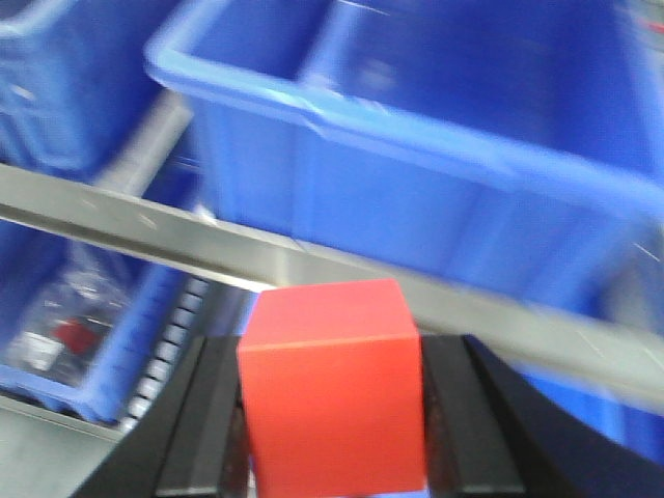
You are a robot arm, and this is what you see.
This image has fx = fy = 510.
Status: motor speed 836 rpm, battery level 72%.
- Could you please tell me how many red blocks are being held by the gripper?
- The gripper is holding one red block.
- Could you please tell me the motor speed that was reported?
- The reported motor speed is 836 rpm.
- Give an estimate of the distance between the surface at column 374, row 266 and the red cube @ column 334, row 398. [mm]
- approximately 363 mm
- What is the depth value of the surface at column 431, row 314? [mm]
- approximately 483 mm
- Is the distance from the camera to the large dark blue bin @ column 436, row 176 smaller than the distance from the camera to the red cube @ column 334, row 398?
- no
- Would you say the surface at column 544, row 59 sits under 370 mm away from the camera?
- no
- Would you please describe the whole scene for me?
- A gripper with black fingers holds a block in the foreground. Behind it, out of focus, are several blue plastic bins arranged on metal shelving. One bin at the lower left contains some items that look like clear plastic bags.
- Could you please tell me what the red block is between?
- Two black gripper fingers
